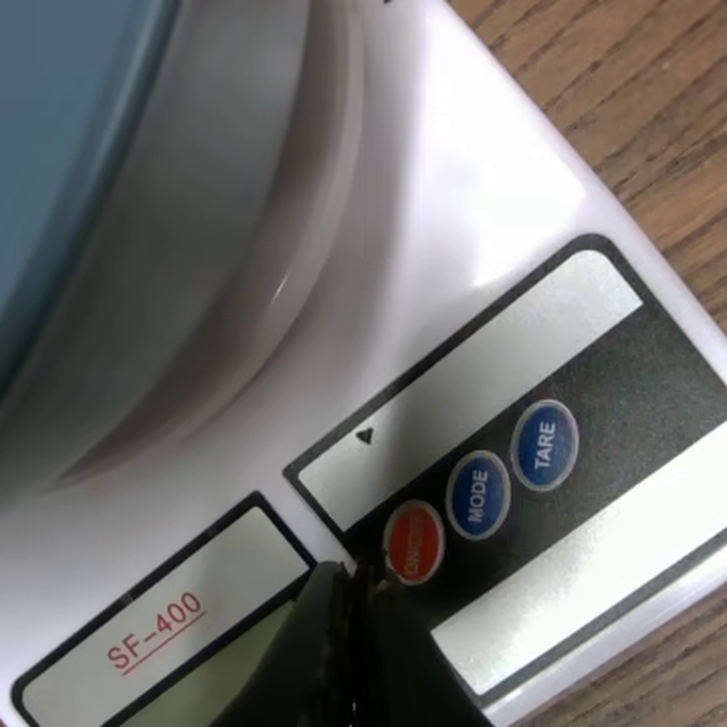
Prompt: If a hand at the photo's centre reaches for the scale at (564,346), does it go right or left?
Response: Right.

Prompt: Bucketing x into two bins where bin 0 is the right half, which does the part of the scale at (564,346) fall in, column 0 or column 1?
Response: Column 0.

